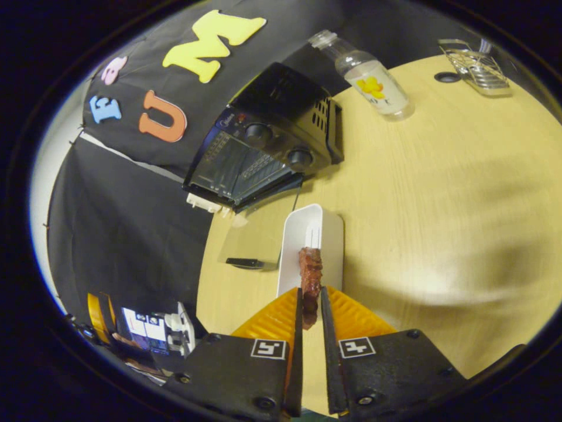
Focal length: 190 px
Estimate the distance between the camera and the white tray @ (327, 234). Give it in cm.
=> About 20.9 cm.
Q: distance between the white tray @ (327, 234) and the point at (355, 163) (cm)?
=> The distance is about 14.7 cm.
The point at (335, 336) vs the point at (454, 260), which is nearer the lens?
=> The point at (335, 336), by the look of it.
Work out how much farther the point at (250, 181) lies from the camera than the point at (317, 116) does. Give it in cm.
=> Depth difference is 22.1 cm.
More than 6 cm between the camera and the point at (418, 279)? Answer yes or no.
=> Yes.
